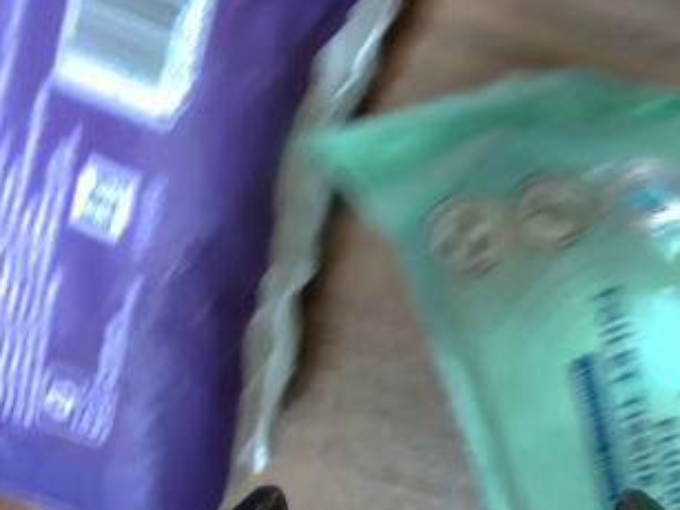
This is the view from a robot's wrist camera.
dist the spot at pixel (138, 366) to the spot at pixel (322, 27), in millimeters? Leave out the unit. 58
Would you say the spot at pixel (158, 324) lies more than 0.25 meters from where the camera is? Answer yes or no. no
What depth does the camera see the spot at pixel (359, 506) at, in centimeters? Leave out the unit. 17.4
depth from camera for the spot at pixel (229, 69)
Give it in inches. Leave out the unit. 4.0
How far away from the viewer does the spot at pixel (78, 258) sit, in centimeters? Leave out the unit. 11.1
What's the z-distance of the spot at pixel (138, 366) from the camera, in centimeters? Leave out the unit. 11.6
